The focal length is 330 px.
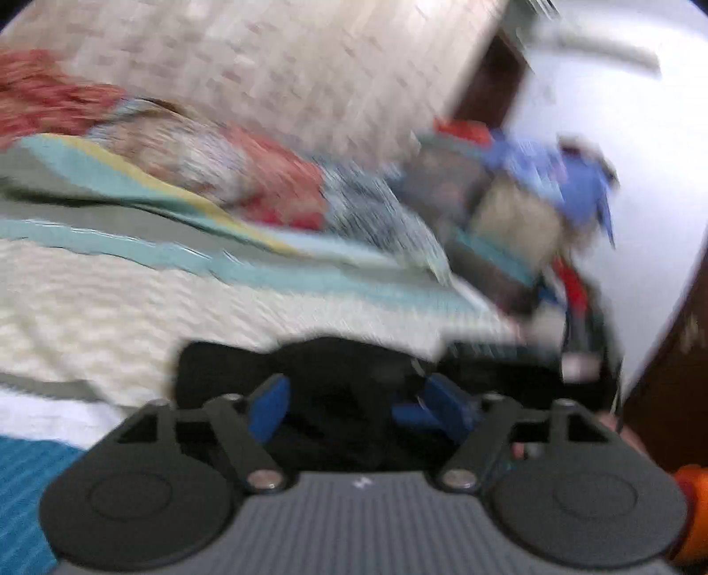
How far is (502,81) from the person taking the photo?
1647 millimetres

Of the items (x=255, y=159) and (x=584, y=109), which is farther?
(x=584, y=109)

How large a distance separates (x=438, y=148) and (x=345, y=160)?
45.4 centimetres

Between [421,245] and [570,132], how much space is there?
1489mm

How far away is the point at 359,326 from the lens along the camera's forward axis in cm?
51.2

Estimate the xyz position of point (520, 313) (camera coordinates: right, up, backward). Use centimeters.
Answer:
(55.1, -3.0, -105.9)

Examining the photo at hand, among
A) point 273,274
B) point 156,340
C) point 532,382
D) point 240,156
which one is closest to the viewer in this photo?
point 532,382

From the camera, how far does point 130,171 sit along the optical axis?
50.9cm

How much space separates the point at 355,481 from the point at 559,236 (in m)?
1.110

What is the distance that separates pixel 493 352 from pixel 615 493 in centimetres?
16.5

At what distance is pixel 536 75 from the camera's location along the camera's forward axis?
1669 mm

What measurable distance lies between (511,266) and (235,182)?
0.883 metres

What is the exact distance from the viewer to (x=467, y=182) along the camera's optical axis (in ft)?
4.203

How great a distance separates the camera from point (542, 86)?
5.405 feet

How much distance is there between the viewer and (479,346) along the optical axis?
0.209 meters

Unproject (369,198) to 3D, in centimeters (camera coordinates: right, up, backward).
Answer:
(2.4, 33.2, -99.2)

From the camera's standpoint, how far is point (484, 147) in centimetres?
123.2

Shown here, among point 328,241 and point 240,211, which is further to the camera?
point 328,241

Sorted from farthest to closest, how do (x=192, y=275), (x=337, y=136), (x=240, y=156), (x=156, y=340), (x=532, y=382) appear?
1. (x=337, y=136)
2. (x=240, y=156)
3. (x=192, y=275)
4. (x=156, y=340)
5. (x=532, y=382)

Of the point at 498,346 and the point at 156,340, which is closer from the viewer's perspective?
the point at 498,346

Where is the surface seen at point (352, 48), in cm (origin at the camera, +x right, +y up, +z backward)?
(-4.3, 115.5, -115.6)

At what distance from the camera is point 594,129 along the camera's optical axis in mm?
1422

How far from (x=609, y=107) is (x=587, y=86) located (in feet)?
0.743
